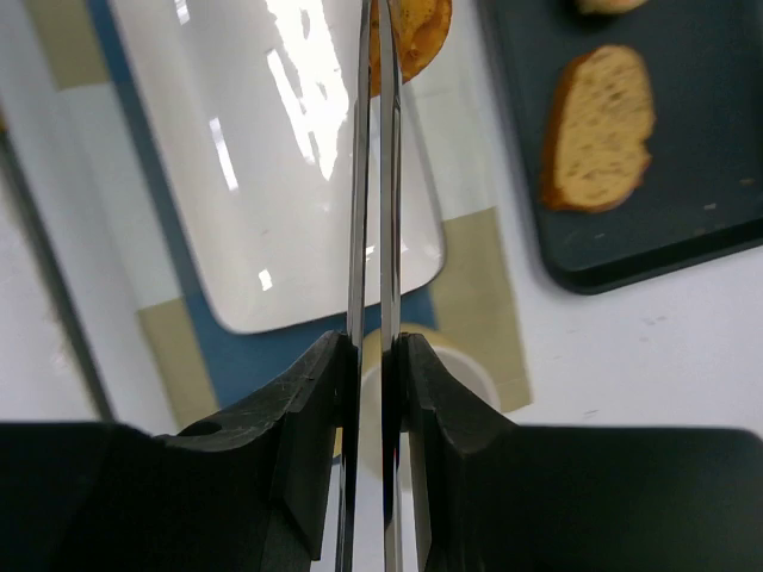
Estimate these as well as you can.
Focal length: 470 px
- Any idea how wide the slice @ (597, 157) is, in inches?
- Approx. 2.8 in
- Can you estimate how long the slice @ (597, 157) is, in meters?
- Approx. 0.112 m
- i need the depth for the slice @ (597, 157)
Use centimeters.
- Approx. 32.2 cm
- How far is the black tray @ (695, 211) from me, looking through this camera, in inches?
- Approx. 14.3 in
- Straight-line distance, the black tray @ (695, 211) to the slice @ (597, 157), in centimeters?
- Approx. 10.9 cm
